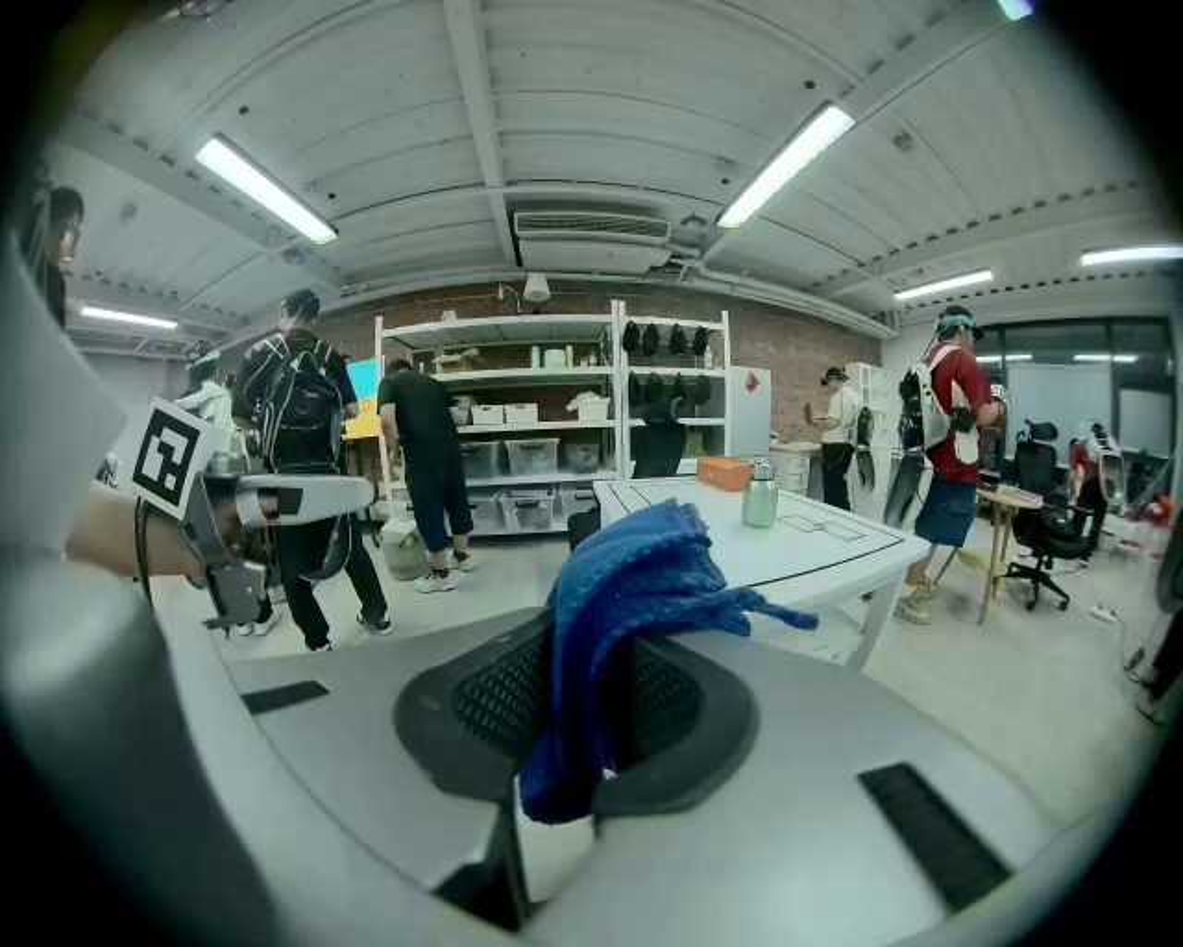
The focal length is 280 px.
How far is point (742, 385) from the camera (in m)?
2.354
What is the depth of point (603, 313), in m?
2.754
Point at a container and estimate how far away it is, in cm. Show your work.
Location: (531, 459)
Opposite edges: (509, 456), (555, 456)
Apparent span = 555 - 509 = 46 px
Physical span ≈ 37.3 cm
Distance = focal length × physical span / apparent span = 280 × 37.3 / 46 = 227.0 cm
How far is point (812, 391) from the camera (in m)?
3.135
